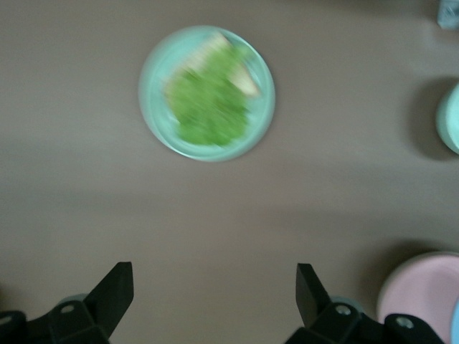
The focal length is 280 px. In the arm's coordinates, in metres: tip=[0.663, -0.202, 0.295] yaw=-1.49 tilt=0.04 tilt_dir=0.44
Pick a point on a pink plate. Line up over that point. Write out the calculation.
Pink plate: pixel (421, 289)
Where the gripper would land: (228, 204)
Gap right in the picture ≈ 0.307 m
Gap up in the picture ≈ -0.141 m
Picture right, in the arm's axes = (cos(yaw), sin(yaw)) = (cos(-1.49), sin(-1.49)) = (0.081, -0.997)
Picture up, in the arm's axes = (-sin(yaw), cos(yaw)) = (0.997, 0.081)
Move = gap right × picture right + gap up × picture up = 0.307 × (0.081, -0.997) + (-0.141) × (0.997, 0.081) = (-0.116, -0.318) m
New position = tip + move = (0.663, -0.202) + (-0.116, -0.318) = (0.547, -0.520) m
Distance to move = √((-0.116)² + (-0.318)²) = 0.338 m
Lined up already (within 0.02 m)? 0.338 ≥ 0.02, so no
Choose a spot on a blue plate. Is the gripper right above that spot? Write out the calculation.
Blue plate: pixel (176, 48)
Where the gripper would land: (228, 204)
Gap right in the picture ≈ -0.078 m
Gap up in the picture ≈ 0.252 m
Picture right, in the arm's axes = (cos(yaw), sin(yaw)) = (cos(-1.49), sin(-1.49)) = (0.081, -0.997)
Picture up, in the arm's axes = (-sin(yaw), cos(yaw)) = (0.997, 0.081)
Move = gap right × picture right + gap up × picture up = -0.078 × (0.081, -0.997) + 0.252 × (0.997, 0.081) = (0.245, 0.098) m
New position = tip + move = (0.663, -0.202) + (0.245, 0.098) = (0.908, -0.104) m
Distance to move = √(0.245² + 0.098²) = 0.264 m
Lined up (within 0.02 m)? 0.264 ≥ 0.02, so no
